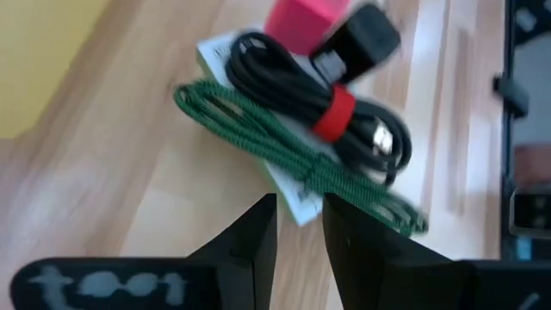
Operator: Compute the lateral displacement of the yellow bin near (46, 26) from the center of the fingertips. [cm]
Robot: 13.6 to the left
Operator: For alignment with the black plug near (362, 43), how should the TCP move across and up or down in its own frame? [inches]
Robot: 1.3 to the right; 2.4 up
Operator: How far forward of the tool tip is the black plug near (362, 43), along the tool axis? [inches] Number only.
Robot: 2.3
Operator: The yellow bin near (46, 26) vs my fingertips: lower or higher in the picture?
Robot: higher
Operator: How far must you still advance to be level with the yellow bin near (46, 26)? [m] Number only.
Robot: 0.069
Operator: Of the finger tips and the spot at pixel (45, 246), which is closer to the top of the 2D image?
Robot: the finger tips
